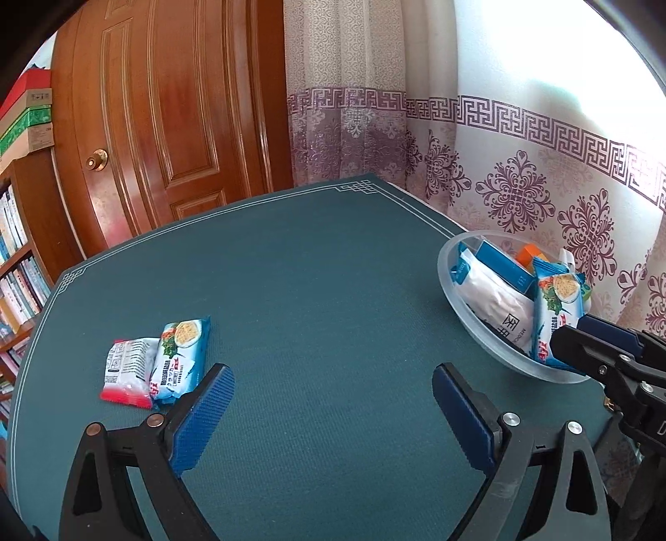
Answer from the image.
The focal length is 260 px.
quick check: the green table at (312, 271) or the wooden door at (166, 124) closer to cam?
the green table
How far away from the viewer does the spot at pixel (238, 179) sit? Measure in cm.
around 75.2 cm
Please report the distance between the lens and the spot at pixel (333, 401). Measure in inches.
around 6.9 in
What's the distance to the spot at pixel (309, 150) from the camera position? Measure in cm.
around 46.5 cm
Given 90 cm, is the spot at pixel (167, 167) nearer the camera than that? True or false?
true
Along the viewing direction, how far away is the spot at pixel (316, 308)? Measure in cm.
around 24.8 cm
